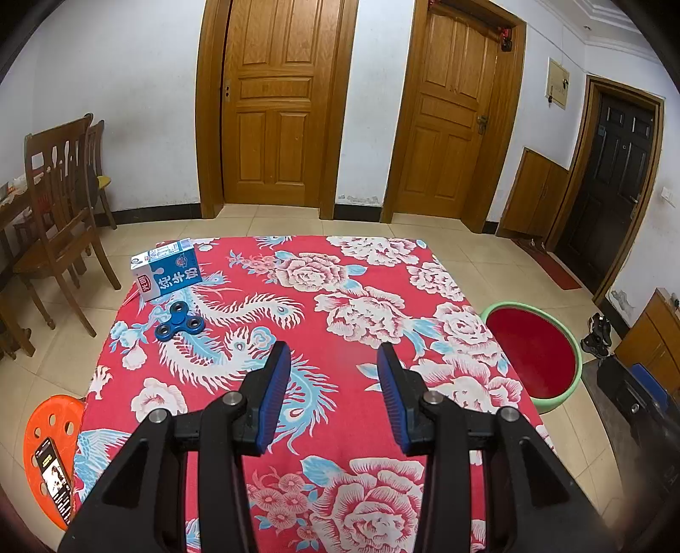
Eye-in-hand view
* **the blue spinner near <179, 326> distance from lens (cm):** 29.5
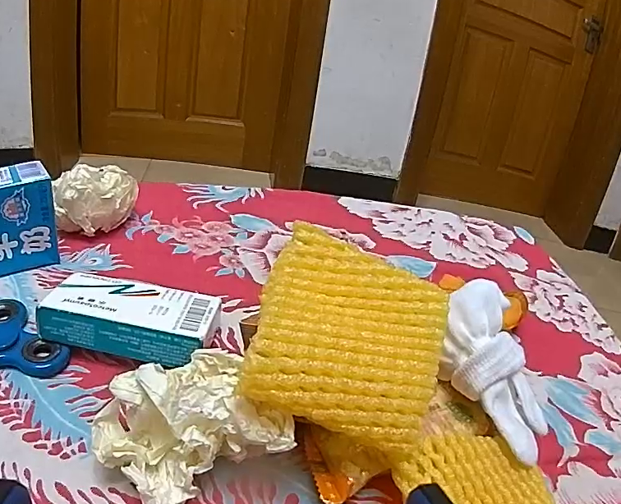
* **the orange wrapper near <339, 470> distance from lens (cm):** 19.2
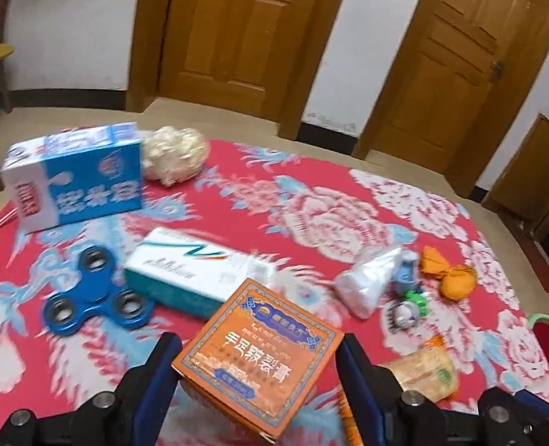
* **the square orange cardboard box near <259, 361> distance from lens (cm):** 9.6
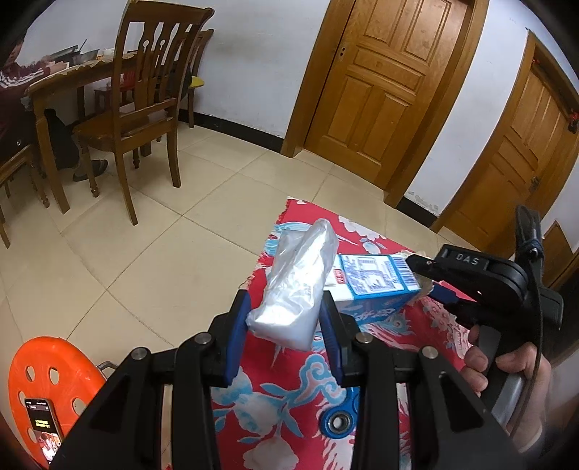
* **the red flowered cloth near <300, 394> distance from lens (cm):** 14.2
